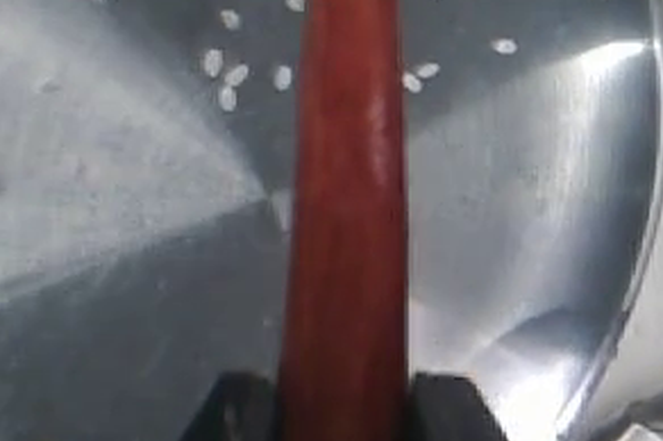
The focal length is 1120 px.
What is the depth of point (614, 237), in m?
0.271
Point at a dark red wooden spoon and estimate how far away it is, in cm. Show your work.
Location: (341, 371)
Edge pixels: (299, 136), (404, 138)
Size in the image = √((404 − 299)² + (138 − 136)²) = 105 px
True size ≈ 1.0 cm
Distance from the camera = focal length × true size ÷ size in the image = 1120 × 1.0 ÷ 105 = 10.7 cm
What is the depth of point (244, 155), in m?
0.223
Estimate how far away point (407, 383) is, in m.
0.110
